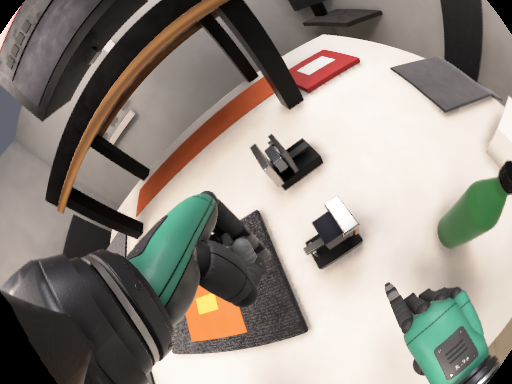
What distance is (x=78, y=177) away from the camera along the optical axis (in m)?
1.54

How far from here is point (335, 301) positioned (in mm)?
281

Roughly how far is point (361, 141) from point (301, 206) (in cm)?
23.4

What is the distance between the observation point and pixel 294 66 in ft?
2.33

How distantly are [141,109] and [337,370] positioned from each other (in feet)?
7.08

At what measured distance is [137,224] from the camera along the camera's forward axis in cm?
79.1

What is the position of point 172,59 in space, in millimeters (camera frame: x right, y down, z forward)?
(-769, -1221, 1230)

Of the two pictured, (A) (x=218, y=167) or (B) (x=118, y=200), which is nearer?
(A) (x=218, y=167)

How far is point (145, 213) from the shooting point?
869 mm

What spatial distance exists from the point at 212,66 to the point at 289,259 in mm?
1785

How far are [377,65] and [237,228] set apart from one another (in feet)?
2.61

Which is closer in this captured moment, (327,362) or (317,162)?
(327,362)

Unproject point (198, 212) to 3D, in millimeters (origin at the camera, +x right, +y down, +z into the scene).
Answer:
(-36, 13, 109)

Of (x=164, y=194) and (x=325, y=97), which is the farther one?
(x=164, y=194)

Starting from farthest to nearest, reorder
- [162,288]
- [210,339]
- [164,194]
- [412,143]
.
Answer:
[164,194] → [210,339] → [412,143] → [162,288]

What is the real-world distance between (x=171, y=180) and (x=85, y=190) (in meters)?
2.07

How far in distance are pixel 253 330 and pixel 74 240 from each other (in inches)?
74.15

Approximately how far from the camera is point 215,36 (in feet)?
2.17

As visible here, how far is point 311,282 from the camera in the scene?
0.33 meters

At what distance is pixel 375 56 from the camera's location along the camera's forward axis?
19.80 inches

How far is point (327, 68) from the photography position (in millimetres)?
576

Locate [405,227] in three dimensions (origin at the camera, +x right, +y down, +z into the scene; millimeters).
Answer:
(295, 70, 267)

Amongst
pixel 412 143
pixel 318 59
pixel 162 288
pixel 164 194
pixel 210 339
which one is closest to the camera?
pixel 162 288
